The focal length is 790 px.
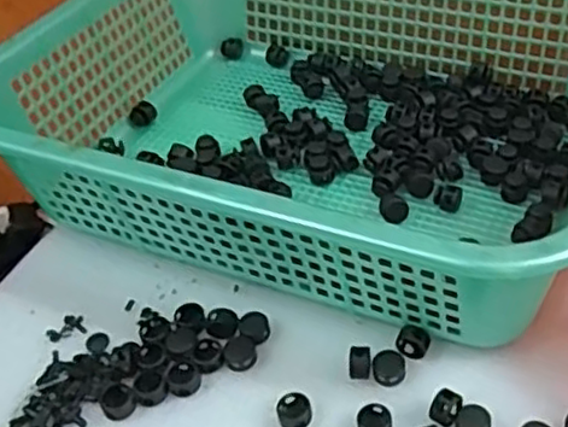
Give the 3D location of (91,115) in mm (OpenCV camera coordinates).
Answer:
(-139, -71, 581)

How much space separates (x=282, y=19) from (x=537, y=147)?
0.253m

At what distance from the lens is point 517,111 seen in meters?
0.544

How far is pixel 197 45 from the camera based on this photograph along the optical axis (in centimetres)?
66.9

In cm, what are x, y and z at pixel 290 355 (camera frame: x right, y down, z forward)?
(0.4, 7.7, 43.5)

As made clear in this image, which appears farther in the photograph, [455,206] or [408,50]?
[408,50]

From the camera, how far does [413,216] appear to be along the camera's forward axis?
0.495 meters

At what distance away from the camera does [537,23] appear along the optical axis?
1.799 ft

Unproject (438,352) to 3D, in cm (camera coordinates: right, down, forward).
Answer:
(8.3, 7.5, 42.2)

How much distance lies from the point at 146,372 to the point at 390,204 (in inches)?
6.82

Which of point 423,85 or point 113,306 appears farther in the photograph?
point 423,85

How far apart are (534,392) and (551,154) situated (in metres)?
0.177

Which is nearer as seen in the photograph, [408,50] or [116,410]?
[116,410]

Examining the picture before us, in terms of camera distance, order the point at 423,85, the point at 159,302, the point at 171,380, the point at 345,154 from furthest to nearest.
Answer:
the point at 423,85, the point at 345,154, the point at 159,302, the point at 171,380

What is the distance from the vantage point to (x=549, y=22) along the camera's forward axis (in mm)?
544

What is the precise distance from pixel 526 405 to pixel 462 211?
0.142 metres

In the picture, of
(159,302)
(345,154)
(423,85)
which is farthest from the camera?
(423,85)

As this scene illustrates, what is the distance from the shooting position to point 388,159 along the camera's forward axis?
0.518 metres

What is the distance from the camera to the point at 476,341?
0.405 meters

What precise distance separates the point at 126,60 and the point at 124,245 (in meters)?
0.168

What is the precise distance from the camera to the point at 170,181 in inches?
15.56

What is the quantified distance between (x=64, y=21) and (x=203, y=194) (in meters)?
0.233

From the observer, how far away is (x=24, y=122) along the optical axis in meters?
0.525
